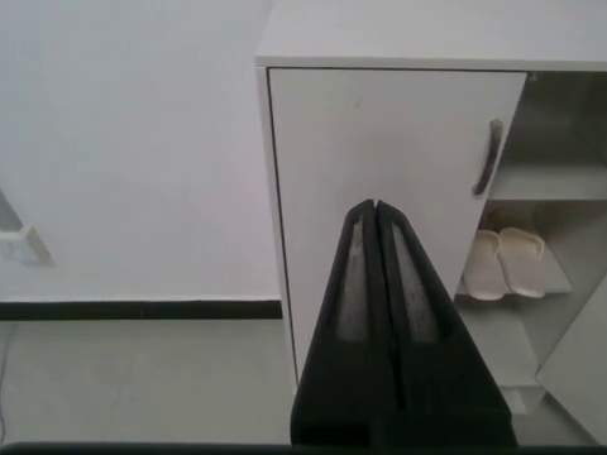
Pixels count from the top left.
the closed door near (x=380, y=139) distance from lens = 38.2 centimetres.
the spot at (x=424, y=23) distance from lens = 38.9 centimetres.
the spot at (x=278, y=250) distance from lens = 47.4 centimetres.
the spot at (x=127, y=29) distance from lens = 58.0 centimetres.
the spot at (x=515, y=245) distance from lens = 67.3 centimetres.
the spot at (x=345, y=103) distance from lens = 35.8 centimetres.
